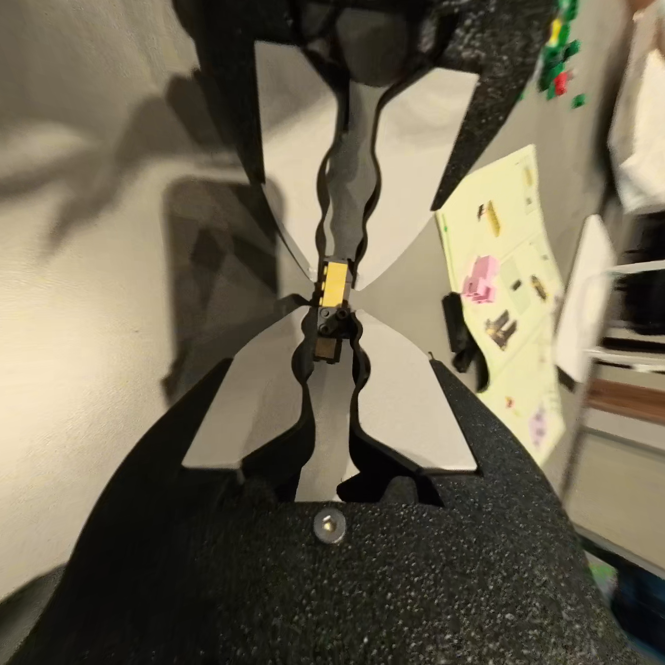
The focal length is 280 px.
Given point (453,132) and point (488,344), return the one closer to the camera. Return JSON.

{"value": "point (453,132)"}

State how much farther from the camera point (321,499) is than point (346,55). Use meters. A rough figure will do. Return JSON.

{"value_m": 0.08}

Which is farther from the spot the photo was taken from, point (561,87) or point (138,50)? Return JSON.

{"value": "point (561,87)"}

Checking: how far is point (16,611) from my camera right now in meters? A rough figure will do. Return JSON.

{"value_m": 0.10}

